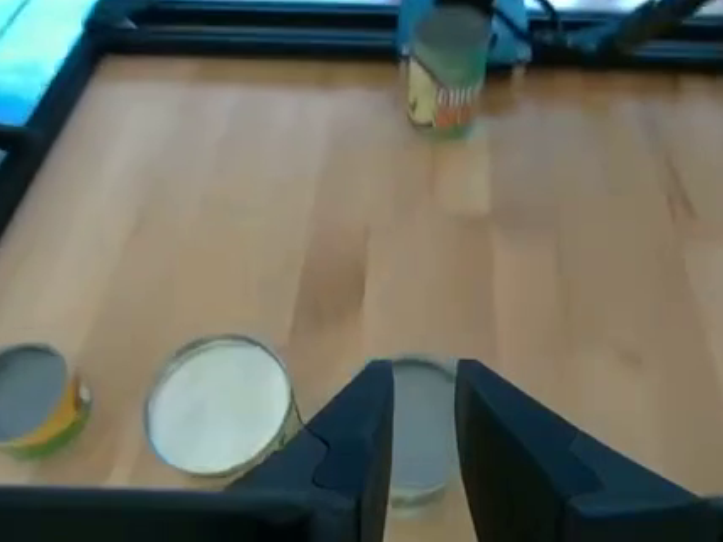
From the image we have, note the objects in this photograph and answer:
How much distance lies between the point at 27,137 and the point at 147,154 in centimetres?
9.7

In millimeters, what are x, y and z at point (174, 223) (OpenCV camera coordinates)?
(-148, -37, 437)

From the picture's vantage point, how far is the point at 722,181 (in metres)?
0.45

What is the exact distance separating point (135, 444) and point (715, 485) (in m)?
0.35

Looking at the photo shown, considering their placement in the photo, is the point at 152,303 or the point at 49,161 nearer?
the point at 152,303

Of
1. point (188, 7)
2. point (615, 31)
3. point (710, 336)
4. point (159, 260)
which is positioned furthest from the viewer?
point (188, 7)

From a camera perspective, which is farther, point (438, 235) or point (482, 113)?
point (482, 113)

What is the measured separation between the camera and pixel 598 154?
1.542 feet

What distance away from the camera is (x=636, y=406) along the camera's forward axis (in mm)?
340

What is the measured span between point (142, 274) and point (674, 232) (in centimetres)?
40.7

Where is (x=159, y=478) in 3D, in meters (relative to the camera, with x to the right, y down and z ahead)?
(-0.121, 0.124, 0.323)

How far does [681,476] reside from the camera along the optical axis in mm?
314

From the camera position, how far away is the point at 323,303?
1.282 feet

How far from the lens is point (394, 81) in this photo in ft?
1.75

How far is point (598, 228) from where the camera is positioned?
0.42 metres

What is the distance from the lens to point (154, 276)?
0.41 metres

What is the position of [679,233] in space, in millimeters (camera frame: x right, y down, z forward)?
(246, -29, 418)

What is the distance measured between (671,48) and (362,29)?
303 mm

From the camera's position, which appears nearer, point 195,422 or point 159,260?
point 195,422

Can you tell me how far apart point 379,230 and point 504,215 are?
0.329 feet

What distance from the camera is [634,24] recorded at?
0.50m

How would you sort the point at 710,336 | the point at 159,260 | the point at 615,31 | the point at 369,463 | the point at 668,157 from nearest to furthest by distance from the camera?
the point at 369,463
the point at 710,336
the point at 159,260
the point at 668,157
the point at 615,31

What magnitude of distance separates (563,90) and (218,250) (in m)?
0.35
